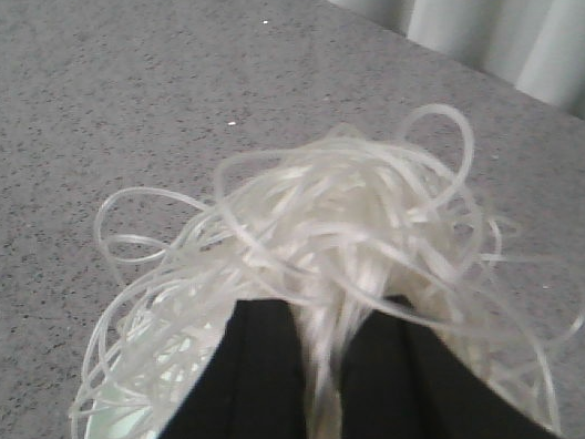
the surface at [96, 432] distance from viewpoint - 29 cm
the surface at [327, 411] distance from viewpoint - 10 cm
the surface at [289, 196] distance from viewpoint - 13 cm
